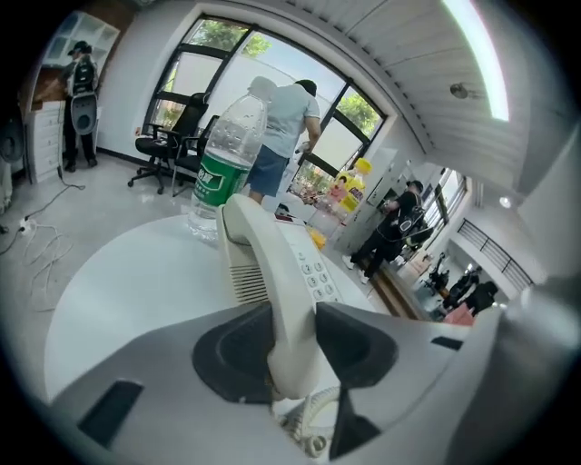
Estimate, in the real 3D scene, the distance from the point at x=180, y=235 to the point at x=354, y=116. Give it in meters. Best guess: 2.884m.
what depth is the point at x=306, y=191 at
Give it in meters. It's about 2.353m away.
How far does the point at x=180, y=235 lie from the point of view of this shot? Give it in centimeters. I'd say 16.7cm.
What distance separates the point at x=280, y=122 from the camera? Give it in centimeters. That's 80.2cm.
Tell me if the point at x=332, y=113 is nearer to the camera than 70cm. Nope
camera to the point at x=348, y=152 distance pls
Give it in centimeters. Depth: 217.0cm.
